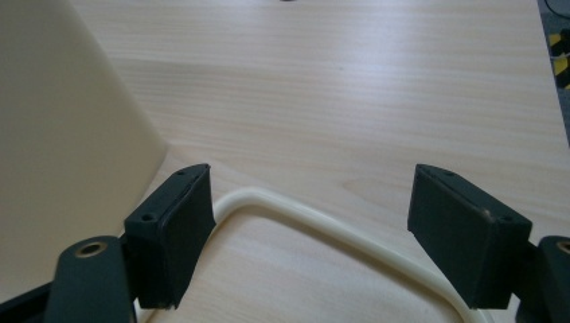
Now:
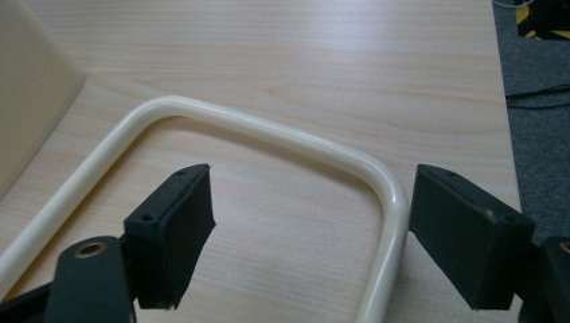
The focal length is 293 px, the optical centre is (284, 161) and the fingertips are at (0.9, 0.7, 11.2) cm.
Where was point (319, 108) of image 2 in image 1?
[392, 209]
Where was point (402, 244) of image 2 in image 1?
out of view
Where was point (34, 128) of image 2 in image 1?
[126, 201]
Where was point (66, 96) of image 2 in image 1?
[152, 168]
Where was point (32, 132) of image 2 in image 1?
[124, 204]
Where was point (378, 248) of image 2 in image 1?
out of view
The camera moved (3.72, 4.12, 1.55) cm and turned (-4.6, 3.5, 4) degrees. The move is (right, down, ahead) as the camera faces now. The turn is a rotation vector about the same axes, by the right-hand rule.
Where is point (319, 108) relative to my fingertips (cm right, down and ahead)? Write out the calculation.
In image 1: (392, 209)
Lens distortion: small
Without the rotation = (392, 209) rotated by (4.6, -3.5, -4) degrees = (373, 178)
Disparity in y = 178 - 108 = 70 px
Pixels from centre = 178 - 161 = 17 px
Depth = (focal length * move down - pixels from centre * move ahead) / disparity = (293 * 4.12 - 17 * 1.55) / 70 = (1207.16 - 26.35) / 70 = 1180.81 / 70 = 16.9 cm
Right of the camera = (x - centre x) * depth / focal length = (319 - 284) * 16.9 / 293 = 2.0 cm
Down from the camera = (y - centre y) * depth / focal length = (108 - 161) * 16.9 / 293 = -3.1 cm
From the fingertips = (right, down, depth) - fingertips = (2.0, -3.1, 16.9) - (0.9, 0.7, 11.2) = (1.1, -3.8, 5.7) cm
Would the fingertips close on that exact spot? no
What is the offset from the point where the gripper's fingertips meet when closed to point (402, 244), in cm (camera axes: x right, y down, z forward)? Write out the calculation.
In image 1: out of view, so can't triangulate
Estimated depth ≈ 12.1 cm
Right of the camera = (x - centre x) * depth / focal length = (402 - 284) * 12.1 / 293 = 4.9 cm
Down from the camera = (y - centre y) * depth / focal length = (244 - 161) * 12.1 / 293 = 3.4 cm
From the fingertips = (right, down, depth) - fingertips = (4.9, 3.4, 12.1) - (0.9, 0.7, 11.2) = (4.0, 2.7, 0.9) cm
Would the fingertips close on that exact spot? no
